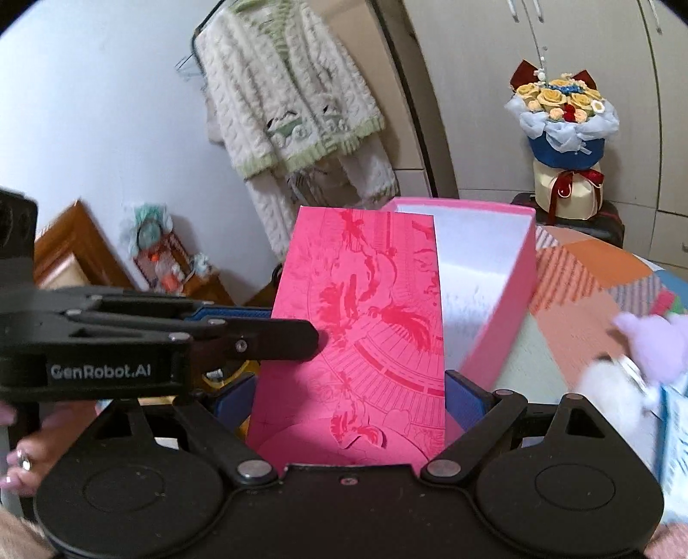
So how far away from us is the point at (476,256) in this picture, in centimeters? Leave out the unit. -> 41.6
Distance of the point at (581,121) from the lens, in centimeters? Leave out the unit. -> 44.4
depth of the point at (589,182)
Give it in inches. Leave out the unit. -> 22.2
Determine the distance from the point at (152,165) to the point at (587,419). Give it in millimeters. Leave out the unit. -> 1582
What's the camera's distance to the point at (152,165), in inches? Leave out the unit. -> 45.1
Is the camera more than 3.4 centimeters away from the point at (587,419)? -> Yes.
